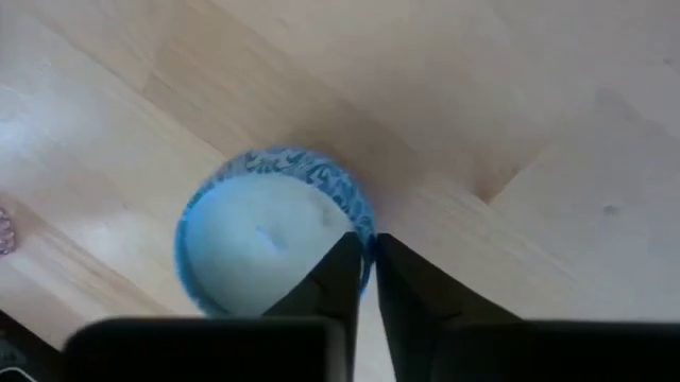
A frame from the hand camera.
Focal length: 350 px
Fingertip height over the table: 2.2 centimeters
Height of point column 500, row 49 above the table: 0.0 centimeters
